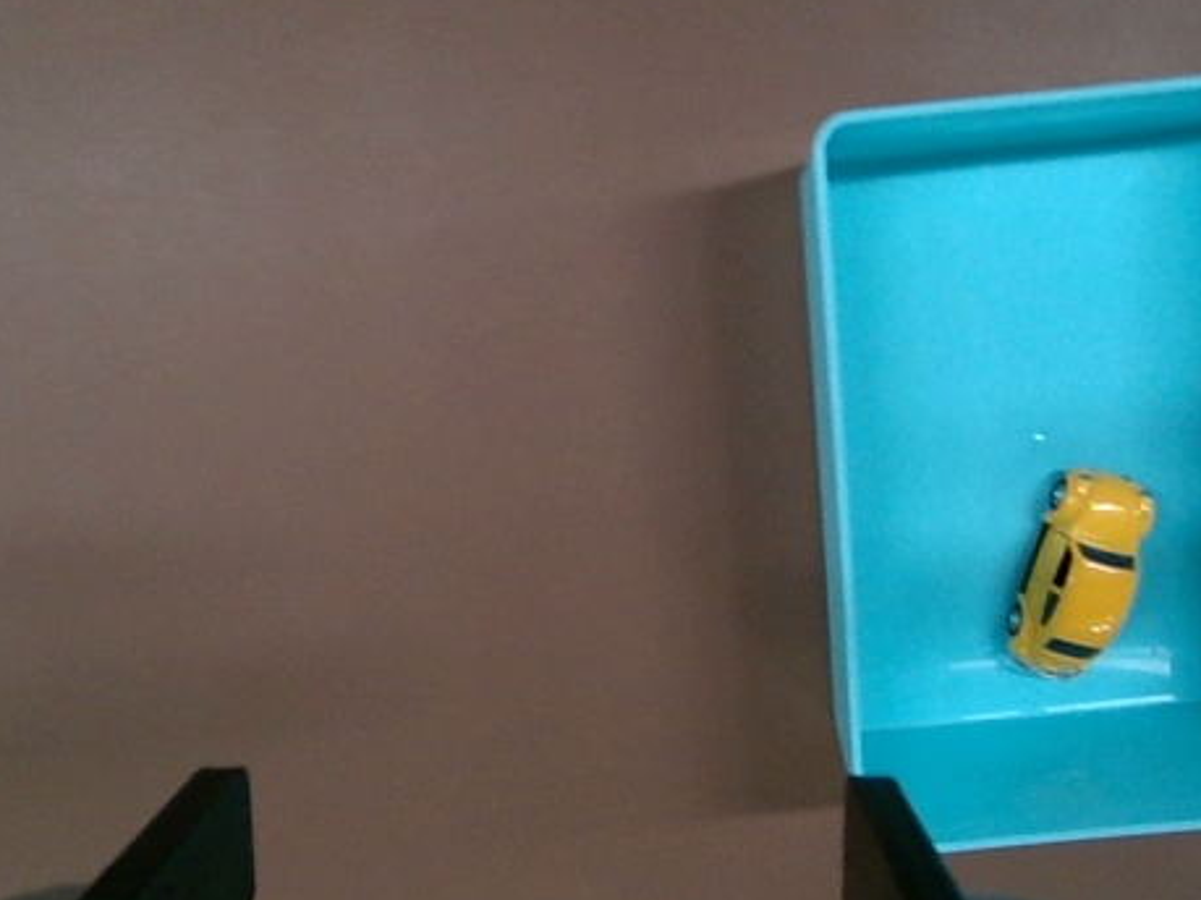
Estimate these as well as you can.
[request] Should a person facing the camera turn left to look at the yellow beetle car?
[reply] yes
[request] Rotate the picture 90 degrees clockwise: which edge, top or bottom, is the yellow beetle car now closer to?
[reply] bottom
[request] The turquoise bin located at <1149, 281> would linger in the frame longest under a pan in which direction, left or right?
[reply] right
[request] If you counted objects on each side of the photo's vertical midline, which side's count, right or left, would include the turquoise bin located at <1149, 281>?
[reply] right
